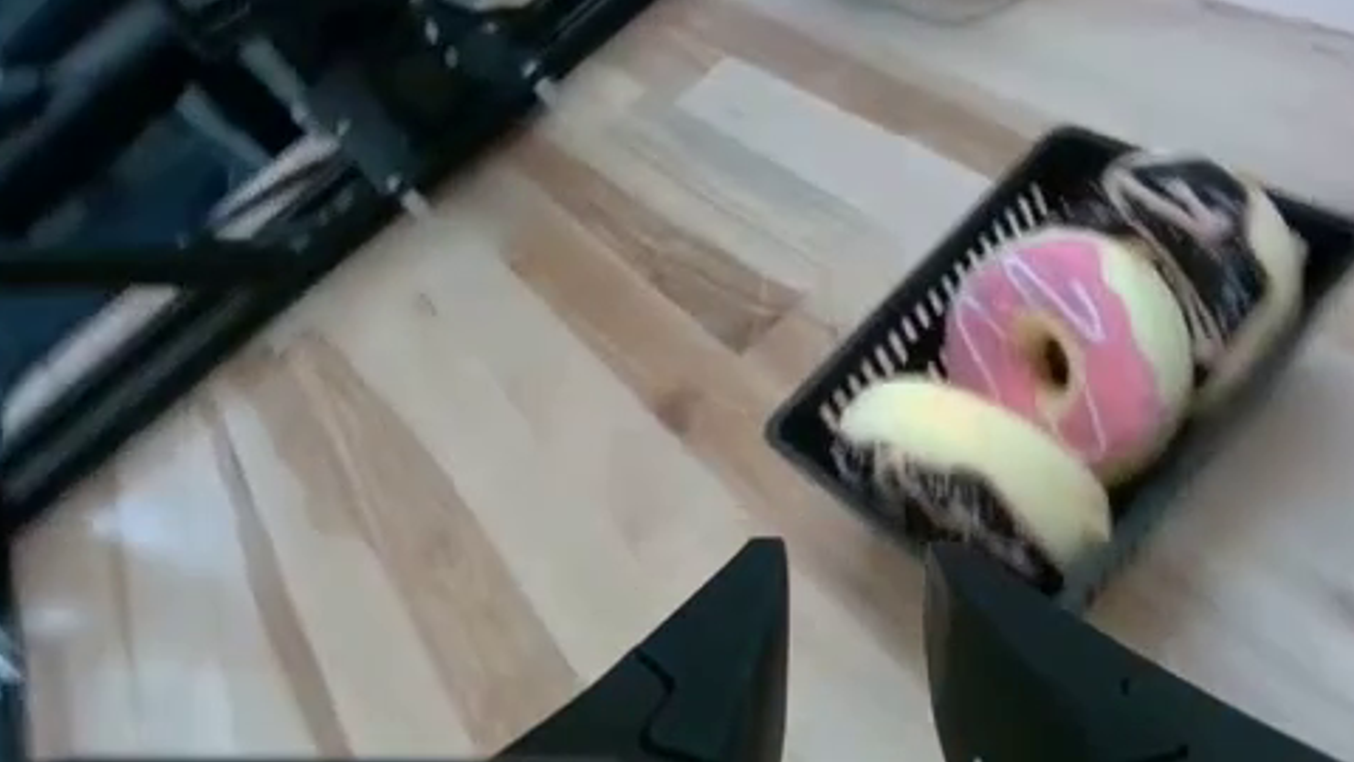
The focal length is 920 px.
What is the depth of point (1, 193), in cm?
73.0
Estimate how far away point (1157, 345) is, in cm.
25.6
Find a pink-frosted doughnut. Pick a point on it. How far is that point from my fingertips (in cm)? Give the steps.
Where the fingertips would meet: at (860, 579), depth ≈ 10.9 cm
Pink-frosted doughnut: at (1067, 334), depth ≈ 27.0 cm
Ahead = object depth - fingertip depth = 27.0 - 10.9 = 16.1 cm
Right of the fingertips ≈ 7.7 cm
Down from the fingertips ≈ -4.5 cm
Distance = √(ahead² + right² + down²) = √(16.1² + 7.7² + (-4.5)²) = 18.4 cm
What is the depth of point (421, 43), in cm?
54.2
